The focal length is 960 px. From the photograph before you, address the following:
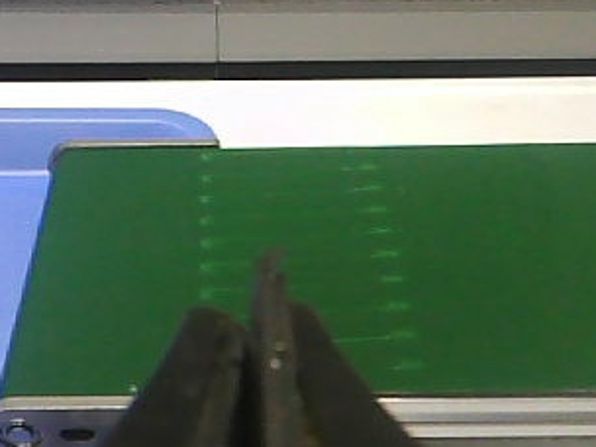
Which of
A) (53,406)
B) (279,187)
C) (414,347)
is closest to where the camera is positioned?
(53,406)

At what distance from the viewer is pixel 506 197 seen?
1.411ft

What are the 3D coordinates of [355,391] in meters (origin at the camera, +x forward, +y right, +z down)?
(0.096, 0.006, 0.016)

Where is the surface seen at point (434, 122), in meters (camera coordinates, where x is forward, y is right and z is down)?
(0.590, 0.083, -0.062)

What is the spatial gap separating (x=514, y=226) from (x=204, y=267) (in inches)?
5.23

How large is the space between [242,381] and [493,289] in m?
0.29

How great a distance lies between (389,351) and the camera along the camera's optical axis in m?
0.36

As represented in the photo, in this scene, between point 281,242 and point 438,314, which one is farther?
point 281,242

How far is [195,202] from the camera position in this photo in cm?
42.1

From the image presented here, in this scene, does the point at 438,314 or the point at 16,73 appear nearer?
the point at 438,314

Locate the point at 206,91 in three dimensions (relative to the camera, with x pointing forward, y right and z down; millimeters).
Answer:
(616, -59, -86)

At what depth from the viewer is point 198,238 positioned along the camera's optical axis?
0.40m

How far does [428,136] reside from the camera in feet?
1.90

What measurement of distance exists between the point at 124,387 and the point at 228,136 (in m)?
0.26

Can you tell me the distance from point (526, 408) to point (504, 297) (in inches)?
1.99

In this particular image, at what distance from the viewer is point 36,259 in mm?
389

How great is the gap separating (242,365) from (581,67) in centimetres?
57.7

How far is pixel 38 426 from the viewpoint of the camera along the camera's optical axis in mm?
332

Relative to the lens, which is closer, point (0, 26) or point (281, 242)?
point (281, 242)

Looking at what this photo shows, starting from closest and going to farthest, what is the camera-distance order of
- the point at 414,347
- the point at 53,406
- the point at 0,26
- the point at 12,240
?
the point at 53,406 → the point at 414,347 → the point at 12,240 → the point at 0,26

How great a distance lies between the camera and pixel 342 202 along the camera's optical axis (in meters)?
0.42

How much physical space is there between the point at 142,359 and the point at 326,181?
13.0 centimetres

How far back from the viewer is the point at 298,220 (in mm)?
414
